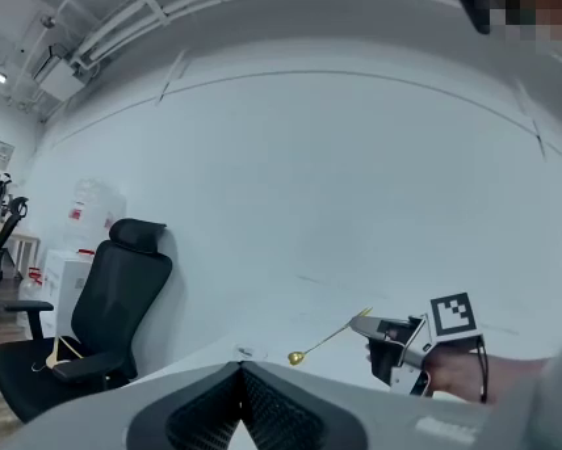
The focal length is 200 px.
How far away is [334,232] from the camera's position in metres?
0.771

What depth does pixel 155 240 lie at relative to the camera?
31.57 inches

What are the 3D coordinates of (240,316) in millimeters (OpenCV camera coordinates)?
(-157, 371, 730)

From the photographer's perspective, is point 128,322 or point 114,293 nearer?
point 128,322

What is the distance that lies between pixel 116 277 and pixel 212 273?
0.492 metres

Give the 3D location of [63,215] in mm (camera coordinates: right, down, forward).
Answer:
(-2076, -211, 1269)

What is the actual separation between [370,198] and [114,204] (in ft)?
4.560

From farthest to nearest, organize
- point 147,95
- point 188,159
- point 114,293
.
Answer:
point 147,95
point 188,159
point 114,293

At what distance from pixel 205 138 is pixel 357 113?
789 mm

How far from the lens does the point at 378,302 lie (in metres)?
0.666

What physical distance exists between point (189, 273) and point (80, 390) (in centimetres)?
66.9

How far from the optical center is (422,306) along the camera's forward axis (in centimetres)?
63.4

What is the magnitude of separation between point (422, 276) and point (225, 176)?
93.6 cm

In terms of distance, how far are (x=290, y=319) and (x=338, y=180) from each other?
1.931 feet

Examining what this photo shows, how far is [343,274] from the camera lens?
2.355 feet

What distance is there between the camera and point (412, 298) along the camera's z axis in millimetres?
649

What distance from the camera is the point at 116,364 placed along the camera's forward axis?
40.4 centimetres

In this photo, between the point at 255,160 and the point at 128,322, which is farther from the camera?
the point at 255,160

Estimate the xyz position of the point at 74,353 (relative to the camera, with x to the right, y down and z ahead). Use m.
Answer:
(-0.935, 0.551, 0.476)

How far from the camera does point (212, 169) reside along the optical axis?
0.970 metres

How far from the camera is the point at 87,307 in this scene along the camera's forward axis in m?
0.635

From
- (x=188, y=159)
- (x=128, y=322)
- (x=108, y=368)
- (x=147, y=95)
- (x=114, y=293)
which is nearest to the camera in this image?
(x=108, y=368)

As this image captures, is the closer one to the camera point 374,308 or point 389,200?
point 374,308
